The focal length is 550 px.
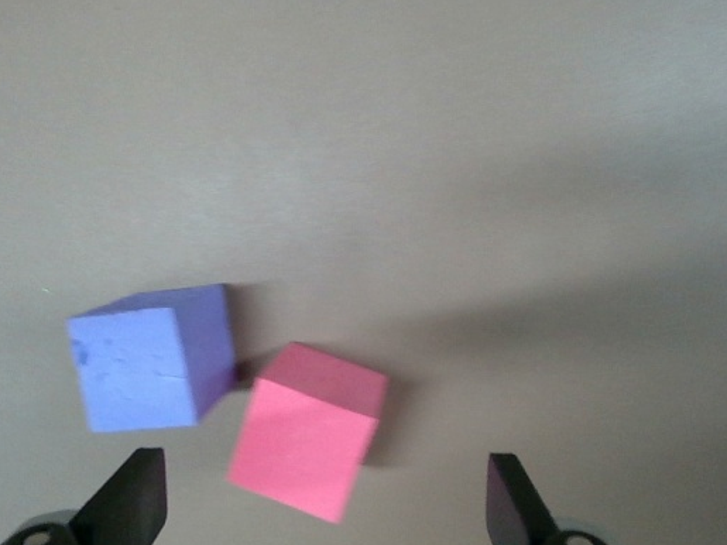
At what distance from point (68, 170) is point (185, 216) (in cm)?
7.7

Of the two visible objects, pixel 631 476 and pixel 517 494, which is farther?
pixel 631 476

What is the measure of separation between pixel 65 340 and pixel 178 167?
13.2cm

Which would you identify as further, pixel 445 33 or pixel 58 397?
pixel 58 397

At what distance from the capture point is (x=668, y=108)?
0.273 meters

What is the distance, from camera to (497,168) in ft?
0.947

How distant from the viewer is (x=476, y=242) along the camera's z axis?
11.64 inches

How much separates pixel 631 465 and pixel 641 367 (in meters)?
0.057

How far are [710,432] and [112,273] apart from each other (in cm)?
35.1

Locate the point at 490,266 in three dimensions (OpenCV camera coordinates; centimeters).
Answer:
(6.9, -0.3, 29.7)

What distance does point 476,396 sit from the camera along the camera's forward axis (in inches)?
12.14

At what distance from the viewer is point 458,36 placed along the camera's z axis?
0.923ft

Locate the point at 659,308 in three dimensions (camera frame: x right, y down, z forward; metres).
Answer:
(0.157, 0.019, 0.288)

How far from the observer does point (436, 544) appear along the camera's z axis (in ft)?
1.066

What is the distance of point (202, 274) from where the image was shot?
1.048 feet

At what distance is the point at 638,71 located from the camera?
0.894 feet

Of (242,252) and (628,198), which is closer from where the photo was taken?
(628,198)

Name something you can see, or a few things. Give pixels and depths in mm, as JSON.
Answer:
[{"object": "purple cube", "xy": [153, 357], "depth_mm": 267}, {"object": "red cube", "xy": [308, 429], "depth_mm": 261}]
